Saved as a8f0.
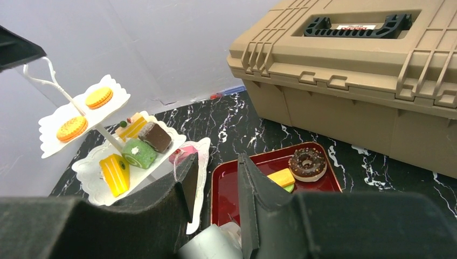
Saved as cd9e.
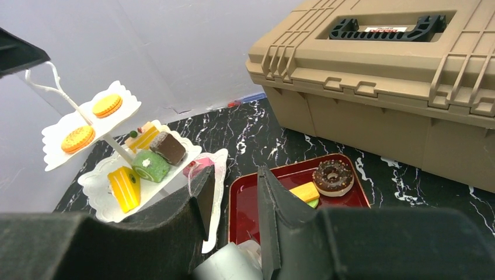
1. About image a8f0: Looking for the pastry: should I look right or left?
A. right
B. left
B
